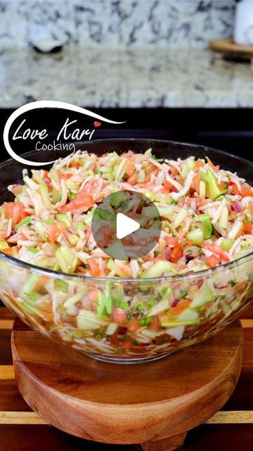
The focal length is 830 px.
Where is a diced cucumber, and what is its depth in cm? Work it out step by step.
Position in the image: (179, 323)
Edges: (161, 324), (199, 321)
Size in the image = sqrt((199 - 161)^2 + (324 - 321)^2) = 38 px
Actual size: about 3.8 cm
Distance = focal length * actual size / size in the image = 830 * 3.8 / 38 = 83.0 cm
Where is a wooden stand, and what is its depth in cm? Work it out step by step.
Position in the image: (128, 390)
Edges: (18, 387), (231, 390)
Size in the image = sqrt((231 - 18)^2 + (390 - 387)^2) = 213 px
Actual size: about 22.5 cm
Distance = focal length * actual size / size in the image = 830 * 22.5 / 213 = 87.7 cm
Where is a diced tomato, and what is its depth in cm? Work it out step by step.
Position in the image: (79, 203)
Edges: (60, 210), (93, 198)
Size in the image = sqrt((93 - 60)^2 + (210 - 198)^2) = 35 px
Actual size: about 4.1 cm
Distance = focal length * actual size / size in the image = 830 * 4.1 / 35 = 97.2 cm
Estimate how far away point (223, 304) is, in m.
0.851
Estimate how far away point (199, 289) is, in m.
0.816
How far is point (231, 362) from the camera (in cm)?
90.7
